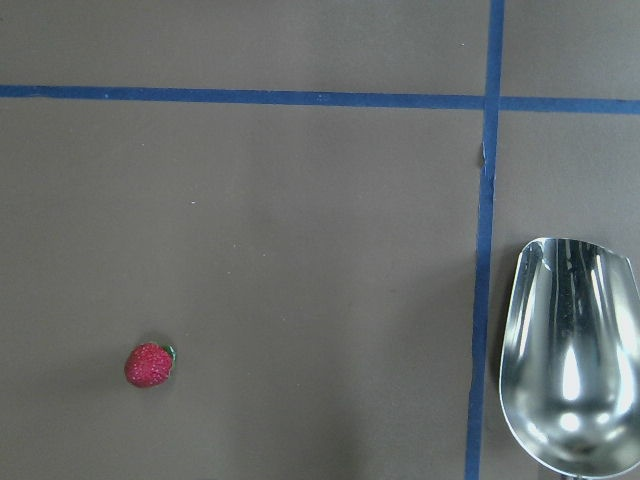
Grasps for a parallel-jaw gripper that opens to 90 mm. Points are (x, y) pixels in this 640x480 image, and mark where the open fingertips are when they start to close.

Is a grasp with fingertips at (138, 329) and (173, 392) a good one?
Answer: Yes

